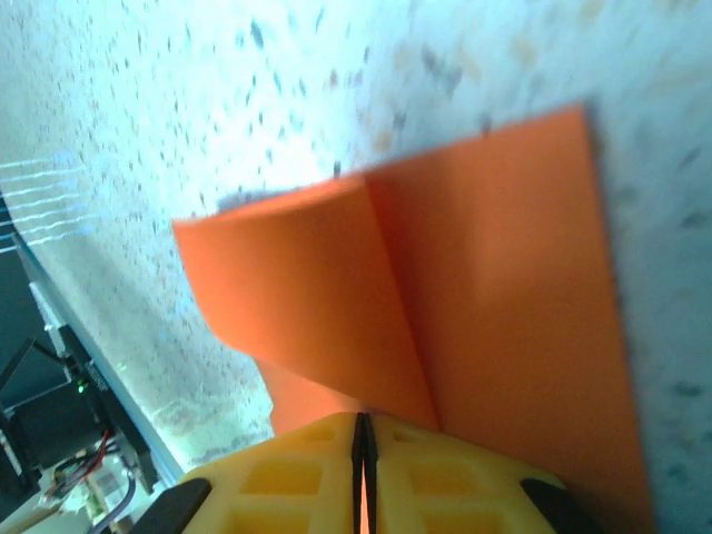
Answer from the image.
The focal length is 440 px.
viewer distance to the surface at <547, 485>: 60 millimeters.
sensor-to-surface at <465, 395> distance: 70 millimeters.
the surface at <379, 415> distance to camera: 85 millimeters.
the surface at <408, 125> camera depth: 61 millimeters.
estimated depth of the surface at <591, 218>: 48 millimeters.
